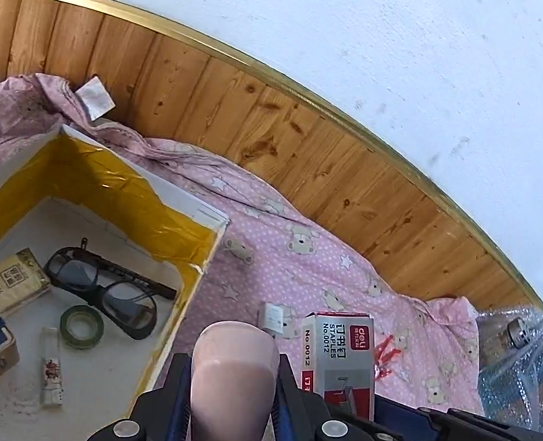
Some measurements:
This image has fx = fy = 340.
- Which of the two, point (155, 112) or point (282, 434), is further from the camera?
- point (155, 112)
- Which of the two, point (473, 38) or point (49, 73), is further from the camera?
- point (49, 73)
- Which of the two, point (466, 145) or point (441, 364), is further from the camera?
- point (441, 364)
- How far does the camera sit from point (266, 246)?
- 54.8 centimetres
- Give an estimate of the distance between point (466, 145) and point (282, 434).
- 56.4 centimetres
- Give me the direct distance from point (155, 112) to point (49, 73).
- 21.6 centimetres
